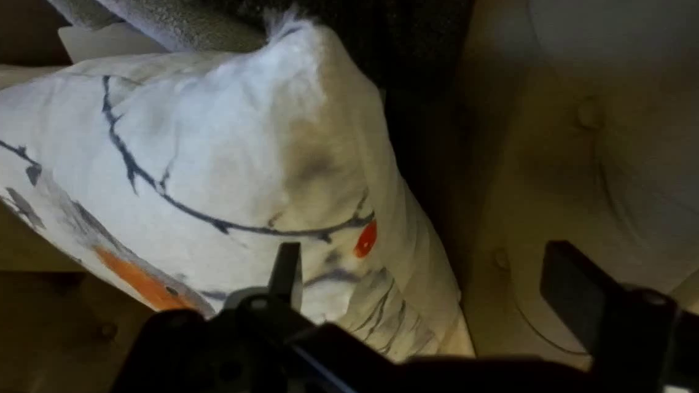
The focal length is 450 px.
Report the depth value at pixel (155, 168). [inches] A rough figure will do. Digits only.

8

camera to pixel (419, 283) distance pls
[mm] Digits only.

345

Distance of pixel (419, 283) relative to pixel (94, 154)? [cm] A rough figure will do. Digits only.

24

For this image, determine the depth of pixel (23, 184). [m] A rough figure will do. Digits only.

0.32

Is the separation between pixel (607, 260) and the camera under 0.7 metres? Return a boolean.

True

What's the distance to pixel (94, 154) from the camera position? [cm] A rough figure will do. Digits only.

24

